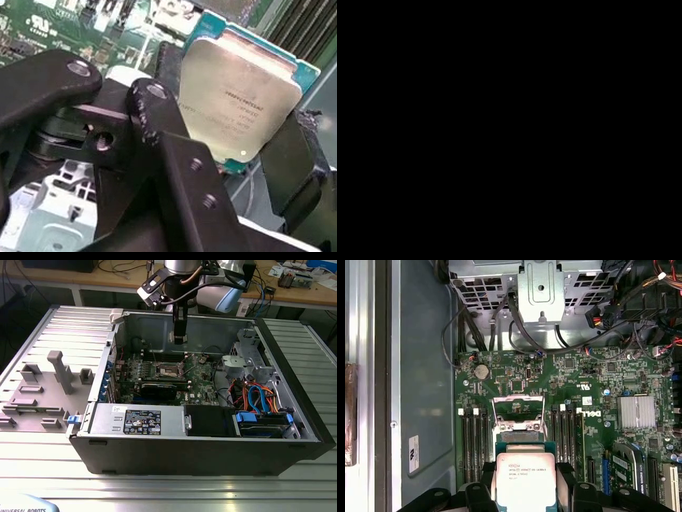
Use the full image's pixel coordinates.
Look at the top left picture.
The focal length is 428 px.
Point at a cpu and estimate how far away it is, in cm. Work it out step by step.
Pixel: (240, 108)
Edge pixels: (181, 63), (283, 124)
Size in the image = sqrt((283 - 181)**2 + (124 - 63)**2) = 119 px
True size ~ 4.3 cm
Depth = focal length * true size / size in the image = 428 * 4.3 / 119 = 15.5 cm
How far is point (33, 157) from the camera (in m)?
0.097
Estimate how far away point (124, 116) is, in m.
0.105
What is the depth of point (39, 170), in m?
0.097
